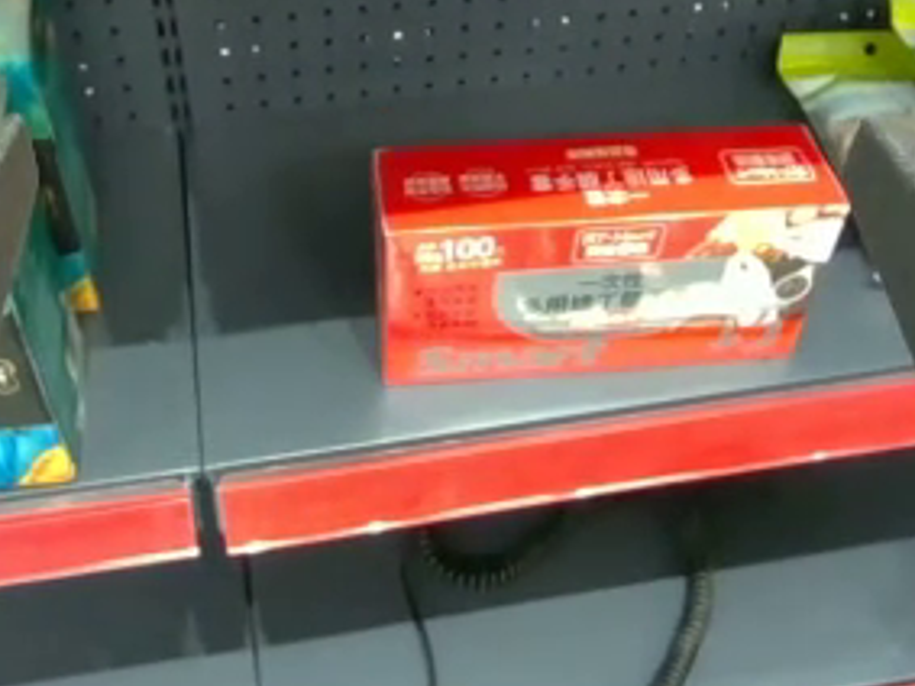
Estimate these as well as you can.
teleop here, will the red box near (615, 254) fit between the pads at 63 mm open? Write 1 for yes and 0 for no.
0
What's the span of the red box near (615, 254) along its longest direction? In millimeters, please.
235 mm
